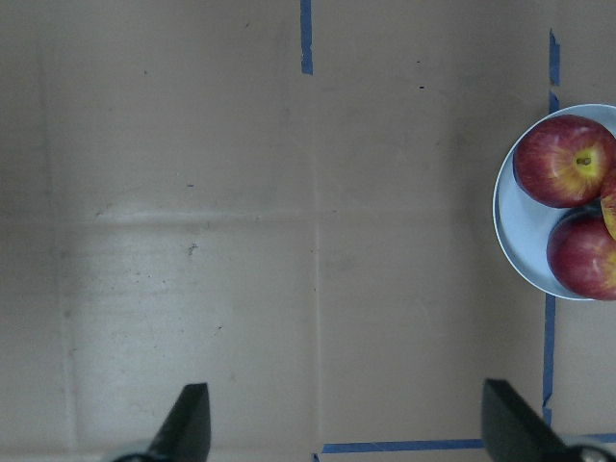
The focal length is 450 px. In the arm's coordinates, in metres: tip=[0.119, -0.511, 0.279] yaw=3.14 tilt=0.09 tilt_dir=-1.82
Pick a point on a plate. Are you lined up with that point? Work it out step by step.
Plate: at (520, 240)
Where the gripper would land: (319, 287)
Error right in the image: about 0.190 m
Error up in the image: about 0.042 m
Image right, in the arm's axes = (cos(yaw), sin(yaw)) = (cos(3.14), sin(3.14)) = (-1.000, 0.002)
Image up, in the arm's axes = (-sin(yaw), cos(yaw)) = (-0.002, -1.000)
Move = error right * image right + error up * image up = 0.190 * (-1.000, 0.002) + 0.042 * (-0.002, -1.000) = (-0.190, -0.042) m
Target = tip + move = (0.119, -0.511) + (-0.190, -0.042) = (-0.071, -0.553) m
Distance to move = sqrt((-0.190)^2 + (-0.042)^2) = 0.195 m
Lined up (within 0.02 m)? 0.195 >= 0.02, so no
